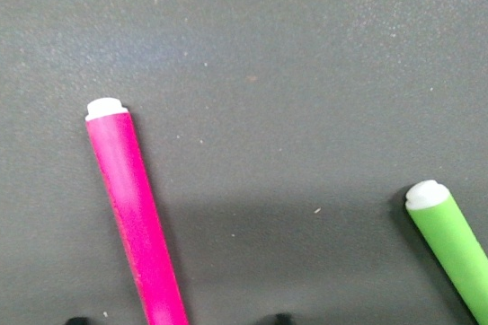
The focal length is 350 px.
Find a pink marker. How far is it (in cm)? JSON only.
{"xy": [109, 121], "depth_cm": 11.7}
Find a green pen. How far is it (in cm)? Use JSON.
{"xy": [432, 208], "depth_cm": 12.8}
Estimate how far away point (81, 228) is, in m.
0.137
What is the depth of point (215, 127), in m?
0.131
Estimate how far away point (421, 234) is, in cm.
14.1
